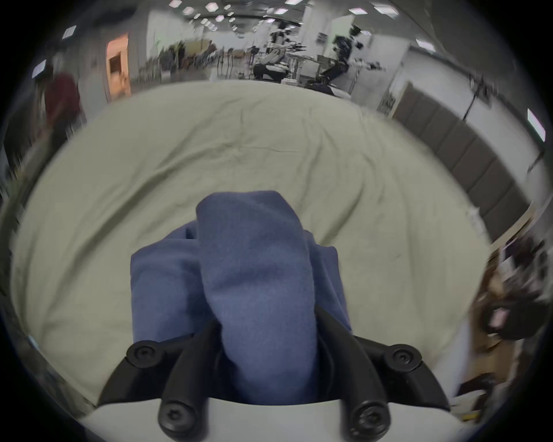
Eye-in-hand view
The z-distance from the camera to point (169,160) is 8 in.
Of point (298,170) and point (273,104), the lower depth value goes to point (298,170).
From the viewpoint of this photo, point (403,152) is 17 in away.
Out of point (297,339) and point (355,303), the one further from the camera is point (355,303).
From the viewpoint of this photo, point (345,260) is 6 in away.
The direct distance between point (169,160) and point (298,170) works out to 8 in.
